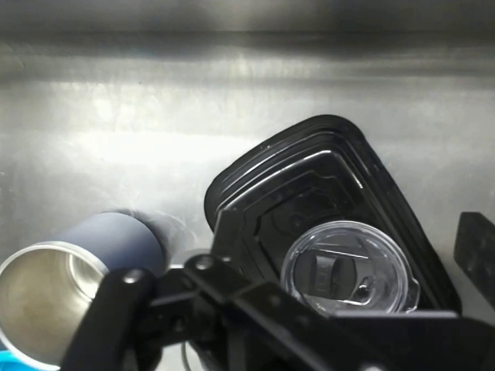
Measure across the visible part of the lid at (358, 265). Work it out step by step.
True span: about 8.9 cm
Opposite edges: (282, 269), (408, 264)
Span in pixels = sqrt((408 - 282)^2 + (269 - 264)^2) = 126 px
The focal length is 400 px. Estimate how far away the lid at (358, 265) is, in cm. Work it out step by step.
Distance from the camera = focal length * true span / span in pixels = 400 * 8.9 / 126 = 28.3 cm
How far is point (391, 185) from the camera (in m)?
0.31
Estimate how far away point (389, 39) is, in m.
0.30
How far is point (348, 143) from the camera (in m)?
0.30
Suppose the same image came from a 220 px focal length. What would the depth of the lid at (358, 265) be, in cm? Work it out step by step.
Distance from the camera = focal length * true span / span in pixels = 220 * 8.9 / 126 = 15.5 cm
